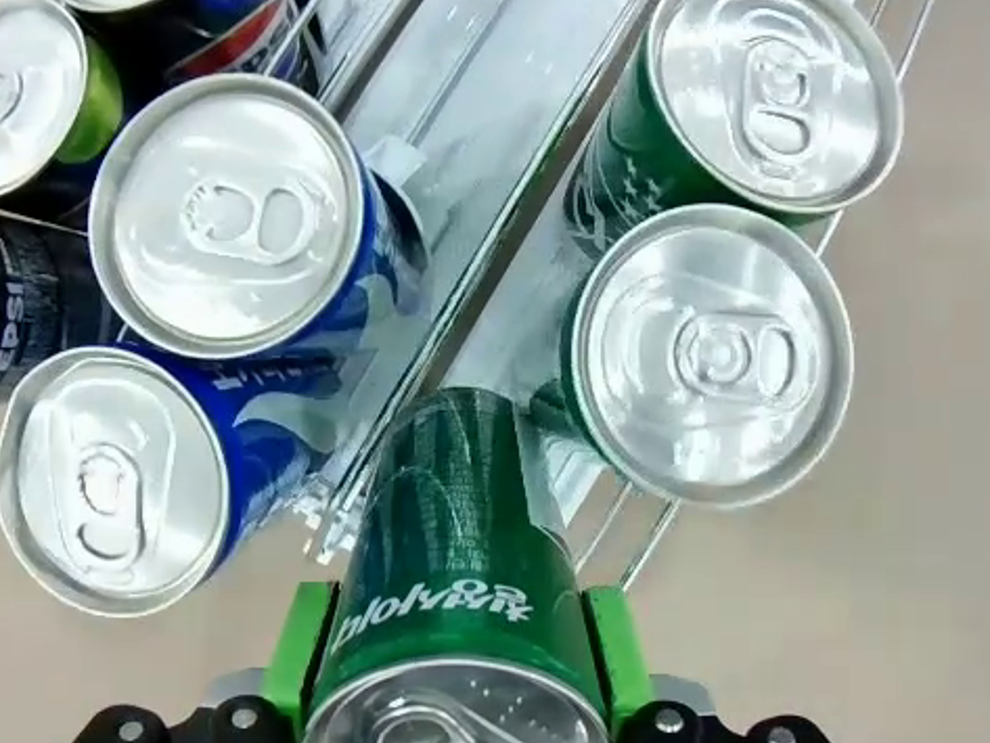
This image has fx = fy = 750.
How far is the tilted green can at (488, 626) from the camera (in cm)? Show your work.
Physical span ≈ 4.1 cm
Endpoints: (331, 626), (585, 626)
Apparent span = 585 − 331 = 254 px
Depth = focal length × physical span / apparent span = 750 × 4.1 / 254 = 12.1 cm
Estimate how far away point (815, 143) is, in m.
0.119
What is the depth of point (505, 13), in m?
0.250
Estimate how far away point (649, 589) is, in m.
0.271
